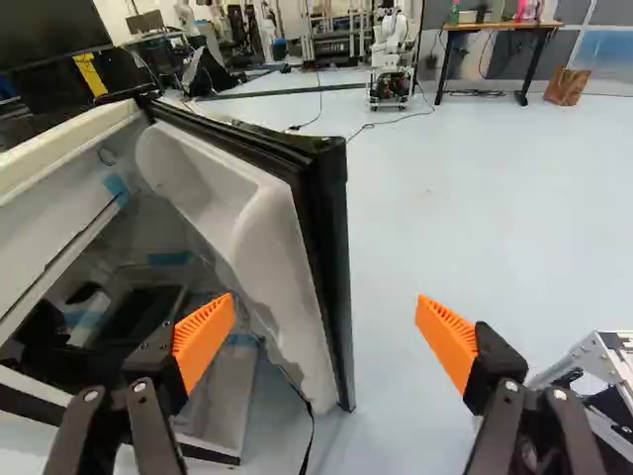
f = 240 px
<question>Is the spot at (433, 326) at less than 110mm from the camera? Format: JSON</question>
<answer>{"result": false}</answer>
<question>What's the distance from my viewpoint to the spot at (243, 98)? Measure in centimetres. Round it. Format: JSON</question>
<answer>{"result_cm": 399}</answer>
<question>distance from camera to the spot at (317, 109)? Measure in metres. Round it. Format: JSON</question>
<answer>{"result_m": 3.08}</answer>
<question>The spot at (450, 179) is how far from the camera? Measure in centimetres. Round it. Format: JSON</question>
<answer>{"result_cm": 161}</answer>
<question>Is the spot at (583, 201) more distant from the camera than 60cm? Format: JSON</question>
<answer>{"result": true}</answer>
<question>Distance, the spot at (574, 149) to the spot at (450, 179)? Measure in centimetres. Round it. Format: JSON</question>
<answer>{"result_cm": 111}</answer>
